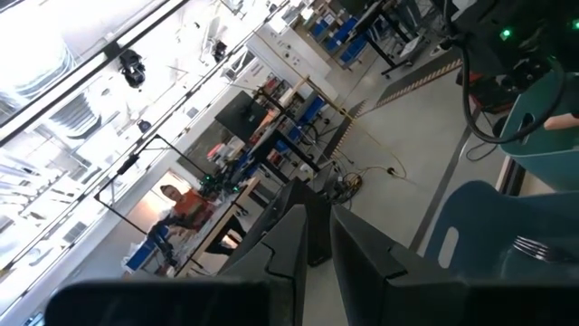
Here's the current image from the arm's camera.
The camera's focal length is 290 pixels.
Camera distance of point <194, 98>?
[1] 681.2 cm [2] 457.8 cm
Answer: 2
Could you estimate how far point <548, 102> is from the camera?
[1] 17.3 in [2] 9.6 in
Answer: 1
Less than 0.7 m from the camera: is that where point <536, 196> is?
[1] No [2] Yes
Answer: 2
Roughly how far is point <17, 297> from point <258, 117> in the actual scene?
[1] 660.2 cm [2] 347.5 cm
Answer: 2
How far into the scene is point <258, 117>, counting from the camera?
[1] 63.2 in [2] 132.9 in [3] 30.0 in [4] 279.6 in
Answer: 2
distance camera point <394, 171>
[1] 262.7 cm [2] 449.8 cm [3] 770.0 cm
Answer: 1
